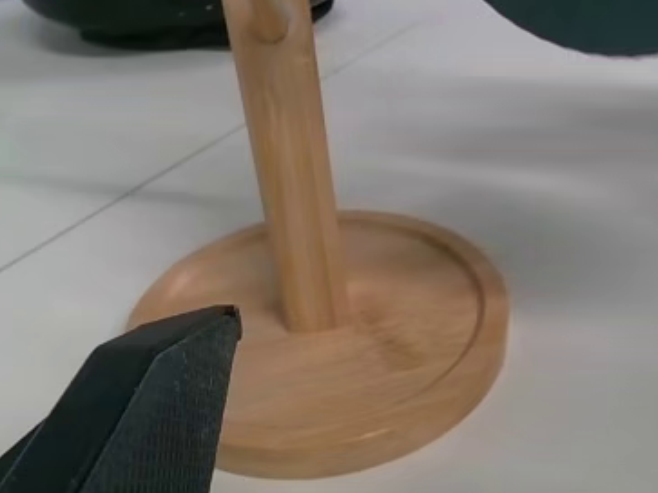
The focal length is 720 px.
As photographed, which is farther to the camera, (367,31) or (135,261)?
(367,31)

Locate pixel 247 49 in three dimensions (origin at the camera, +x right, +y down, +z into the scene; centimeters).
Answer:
(-2.0, -4.9, 18.5)

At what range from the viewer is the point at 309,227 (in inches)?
8.29

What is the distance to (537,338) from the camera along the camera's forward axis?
9.17 inches

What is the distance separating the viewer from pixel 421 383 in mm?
205

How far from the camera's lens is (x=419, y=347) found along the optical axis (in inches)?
8.56

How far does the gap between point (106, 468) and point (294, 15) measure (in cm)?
14.0

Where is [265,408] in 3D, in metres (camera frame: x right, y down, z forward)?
(-0.018, 0.046, 0.204)

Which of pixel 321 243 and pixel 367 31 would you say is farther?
pixel 367 31

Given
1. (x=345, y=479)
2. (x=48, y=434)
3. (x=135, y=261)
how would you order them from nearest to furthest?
1. (x=48, y=434)
2. (x=345, y=479)
3. (x=135, y=261)

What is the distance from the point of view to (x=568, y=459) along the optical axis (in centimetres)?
18.7

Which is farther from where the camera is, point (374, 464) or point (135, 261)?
point (135, 261)

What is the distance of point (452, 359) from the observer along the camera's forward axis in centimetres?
21.1

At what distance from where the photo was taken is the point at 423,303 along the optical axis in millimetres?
236

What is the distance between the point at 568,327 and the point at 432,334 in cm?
5.1

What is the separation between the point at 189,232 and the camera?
0.31 m

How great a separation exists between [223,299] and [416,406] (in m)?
0.08

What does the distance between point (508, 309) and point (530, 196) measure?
0.09 m

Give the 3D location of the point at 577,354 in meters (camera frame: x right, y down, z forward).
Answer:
(0.080, 0.035, 0.223)

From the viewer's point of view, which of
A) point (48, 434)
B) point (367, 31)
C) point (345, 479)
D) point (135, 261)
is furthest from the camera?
point (367, 31)

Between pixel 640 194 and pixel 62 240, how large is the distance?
249 mm

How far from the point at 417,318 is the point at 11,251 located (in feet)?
0.60

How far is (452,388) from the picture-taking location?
203mm
